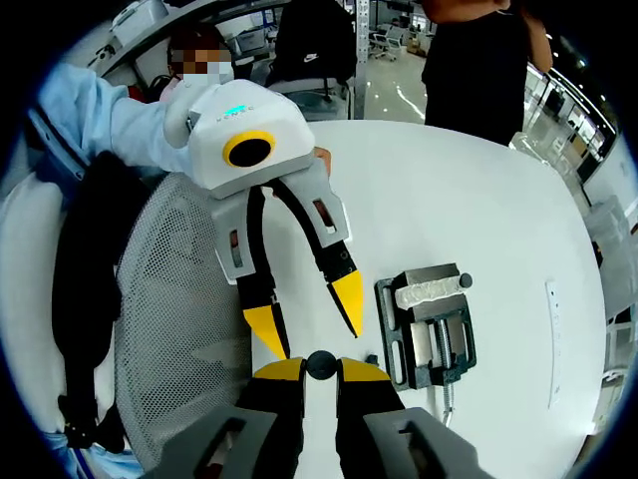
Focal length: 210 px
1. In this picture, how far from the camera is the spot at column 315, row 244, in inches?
5.7 inches
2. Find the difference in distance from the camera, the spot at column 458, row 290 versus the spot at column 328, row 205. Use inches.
2.9 inches
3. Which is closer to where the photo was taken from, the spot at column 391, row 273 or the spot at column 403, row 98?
The spot at column 391, row 273
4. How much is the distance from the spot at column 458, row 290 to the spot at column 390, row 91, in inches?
102.7 inches
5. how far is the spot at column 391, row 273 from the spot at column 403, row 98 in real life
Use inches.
96.3 inches
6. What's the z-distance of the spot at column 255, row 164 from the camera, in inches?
4.1 inches
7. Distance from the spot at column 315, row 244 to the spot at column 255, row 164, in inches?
2.6 inches
